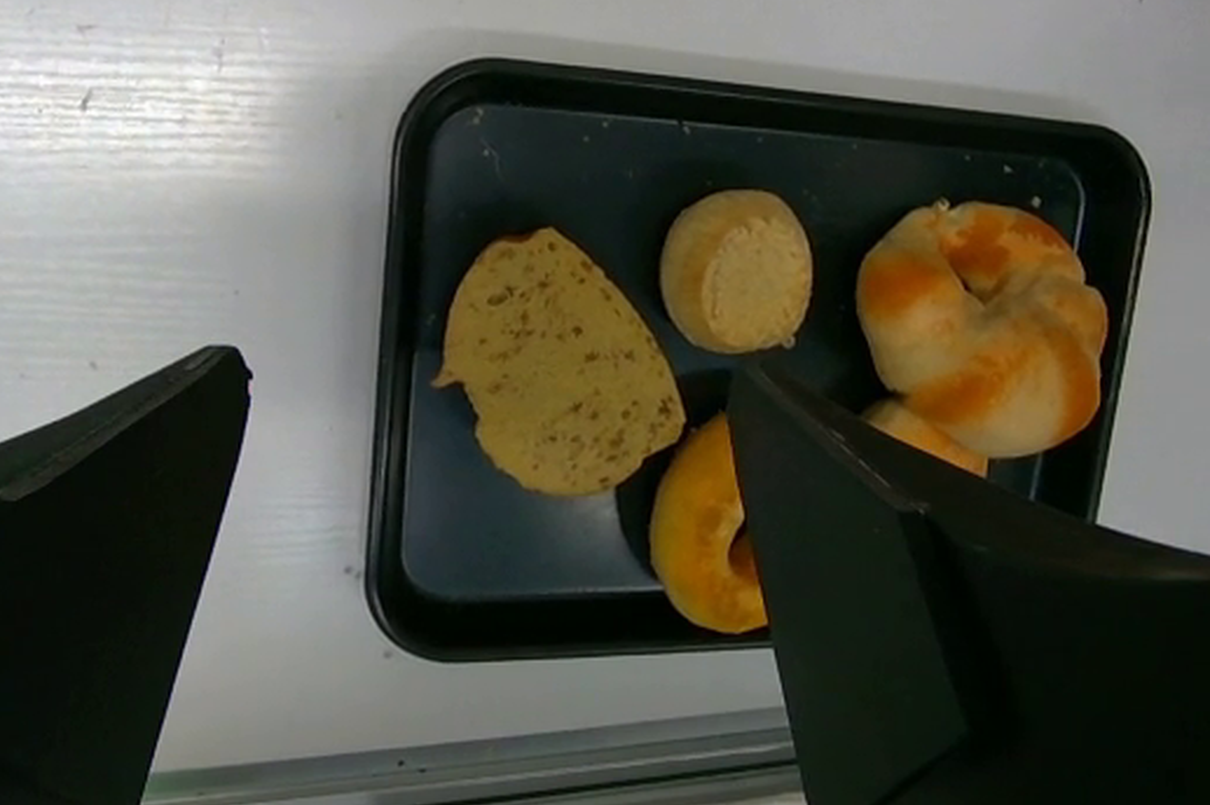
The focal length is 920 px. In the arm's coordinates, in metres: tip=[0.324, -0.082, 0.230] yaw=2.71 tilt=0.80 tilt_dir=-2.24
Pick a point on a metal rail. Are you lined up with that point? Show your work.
Metal rail: at (473, 766)
Going straight down, the gripper lands at: (378, 255)
Error right in the image ≈ 0.043 m
Error up in the image ≈ -0.234 m
Image right, in the arm's axes = (cos(yaw), sin(yaw)) = (cos(2.71), sin(2.71)) = (-0.908, 0.418)
Image up, in the arm's axes = (-sin(yaw), cos(yaw)) = (-0.418, -0.908)
Move = error right * image right + error up * image up = 0.043 * (-0.908, 0.418) + (-0.234) * (-0.418, -0.908) = (0.059, 0.230) m
Target = tip + move = (0.324, -0.082) + (0.059, 0.230) = (0.383, 0.148) m
Length of the move = sqrt(0.059^2 + 0.230^2) = 0.237 m
Lined up (within 0.02 m)? 0.237 >= 0.02, so no
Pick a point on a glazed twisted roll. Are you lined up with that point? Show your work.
Glazed twisted roll: at (981, 321)
Going straight down, the gripper lands at: (378, 255)
Error right in the image ≈ 0.237 m
Error up in the image ≈ -0.027 m
Image right, in the arm's axes = (cos(yaw), sin(yaw)) = (cos(2.71), sin(2.71)) = (-0.908, 0.418)
Image up, in the arm's axes = (-sin(yaw), cos(yaw)) = (-0.418, -0.908)
Move = error right * image right + error up * image up = 0.237 * (-0.908, 0.418) + (-0.027) * (-0.418, -0.908) = (-0.204, 0.124) m
Target = tip + move = (0.324, -0.082) + (-0.204, 0.124) = (0.120, 0.042) m
Length of the move = sqrt((-0.204)^2 + 0.124^2) = 0.239 m
Lined up (within 0.02 m)? 0.239 >= 0.02, so no
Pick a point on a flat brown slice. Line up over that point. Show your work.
Flat brown slice: at (555, 359)
Going straight down, the gripper lands at: (378, 255)
Error right in the image ≈ 0.068 m
Error up in the image ≈ -0.041 m
Image right, in the arm's axes = (cos(yaw), sin(yaw)) = (cos(2.71), sin(2.71)) = (-0.908, 0.418)
Image up, in the arm's axes = (-sin(yaw), cos(yaw)) = (-0.418, -0.908)
Move = error right * image right + error up * image up = 0.068 * (-0.908, 0.418) + (-0.041) * (-0.418, -0.908) = (-0.045, 0.066) m
Target = tip + move = (0.324, -0.082) + (-0.045, 0.066) = (0.279, -0.016) m
Length of the move = sqrt((-0.045)^2 + 0.066^2) = 0.080 m
Lined up before moving (within 0.02 m)? 0.080 >= 0.02, so no
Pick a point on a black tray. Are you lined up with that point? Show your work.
Black tray: at (473, 148)
Going straight down, the gripper lands at: (378, 255)
Error right in the image ≈ 0.039 m
Error up in the image ≈ 0.040 m
Image right, in the arm's axes = (cos(yaw), sin(yaw)) = (cos(2.71), sin(2.71)) = (-0.908, 0.418)
Image up, in the arm's axes = (-sin(yaw), cos(yaw)) = (-0.418, -0.908)
Move = error right * image right + error up * image up = 0.039 * (-0.908, 0.418) + 0.040 * (-0.418, -0.908) = (-0.052, -0.020) m
Target = tip + move = (0.324, -0.082) + (-0.052, -0.020) = (0.272, -0.102) m
Length of the move = sqrt((-0.052)^2 + (-0.020)^2) = 0.056 m
Lined up (within 0.02 m)? 0.056 >= 0.02, so no
